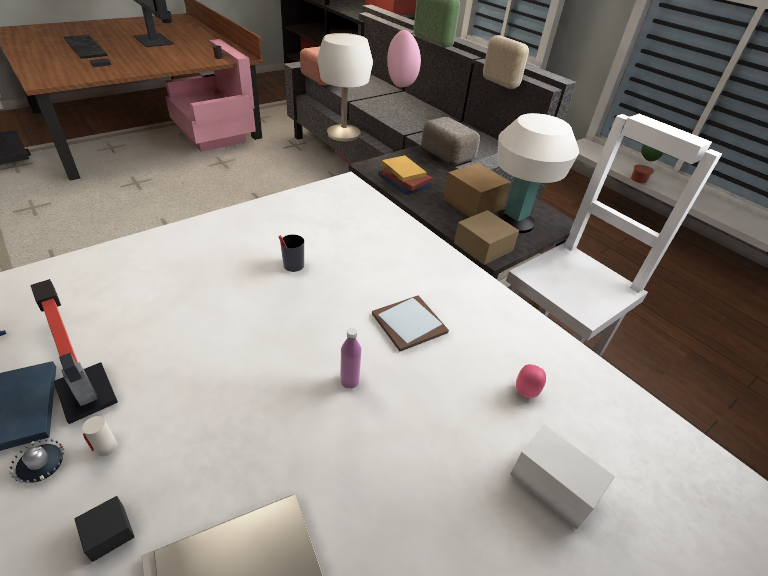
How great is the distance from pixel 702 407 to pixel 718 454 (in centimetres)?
125.8

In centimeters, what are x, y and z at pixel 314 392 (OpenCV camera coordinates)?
(-23.2, 34.8, 158.9)

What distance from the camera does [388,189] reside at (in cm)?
286.6

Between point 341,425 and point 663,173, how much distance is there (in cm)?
357.7

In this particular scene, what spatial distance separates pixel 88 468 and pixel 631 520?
1.536m

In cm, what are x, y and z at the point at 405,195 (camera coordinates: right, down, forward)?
(12.7, -54.9, 282.8)

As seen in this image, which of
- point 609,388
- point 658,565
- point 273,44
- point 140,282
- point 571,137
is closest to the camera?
point 658,565

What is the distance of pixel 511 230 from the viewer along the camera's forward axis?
2394 mm

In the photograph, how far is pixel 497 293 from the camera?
6.687 feet

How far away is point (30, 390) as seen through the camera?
147.8 centimetres

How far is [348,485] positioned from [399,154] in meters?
2.384

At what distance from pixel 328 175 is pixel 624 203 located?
2.624 metres

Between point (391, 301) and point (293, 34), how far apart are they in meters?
4.736

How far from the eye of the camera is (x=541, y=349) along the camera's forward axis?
181.3cm

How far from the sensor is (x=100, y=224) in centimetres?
339.3

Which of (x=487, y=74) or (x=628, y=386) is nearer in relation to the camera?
(x=628, y=386)

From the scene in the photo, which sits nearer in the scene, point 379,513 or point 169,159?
point 379,513

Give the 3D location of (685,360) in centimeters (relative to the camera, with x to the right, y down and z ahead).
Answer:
(179.8, 43.2, 284.5)

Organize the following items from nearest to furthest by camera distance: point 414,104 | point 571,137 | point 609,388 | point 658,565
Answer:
1. point 658,565
2. point 609,388
3. point 571,137
4. point 414,104

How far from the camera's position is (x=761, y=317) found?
3.193 metres

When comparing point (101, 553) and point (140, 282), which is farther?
point (140, 282)

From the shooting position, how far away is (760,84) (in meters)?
3.170

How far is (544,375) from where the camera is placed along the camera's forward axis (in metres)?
1.579
